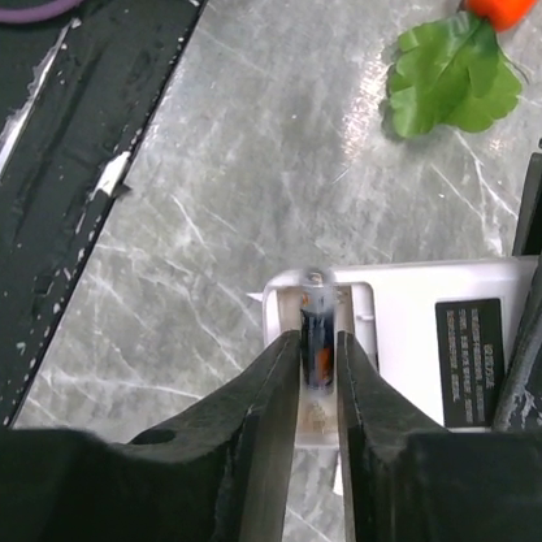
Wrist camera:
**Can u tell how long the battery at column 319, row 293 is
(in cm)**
Looks like 3.7 centimetres.

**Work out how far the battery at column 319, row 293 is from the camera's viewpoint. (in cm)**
Looks like 14.1 centimetres.

